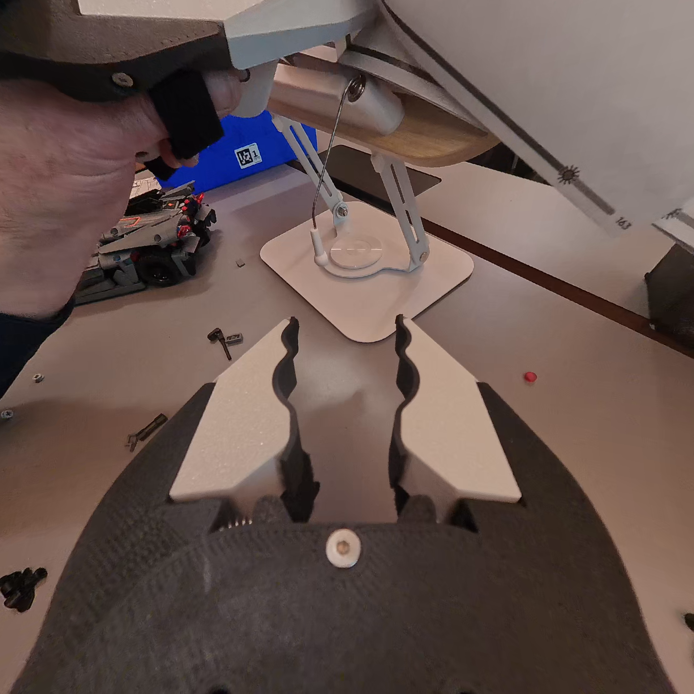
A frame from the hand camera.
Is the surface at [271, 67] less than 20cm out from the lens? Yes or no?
Yes.
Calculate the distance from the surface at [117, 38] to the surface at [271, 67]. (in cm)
I'd say 5.9cm.
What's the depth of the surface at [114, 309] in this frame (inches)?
It's 13.7in away.
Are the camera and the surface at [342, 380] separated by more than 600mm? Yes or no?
No.
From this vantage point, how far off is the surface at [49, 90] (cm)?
10.5cm from the camera.
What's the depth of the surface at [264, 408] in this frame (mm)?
Maybe 82mm.
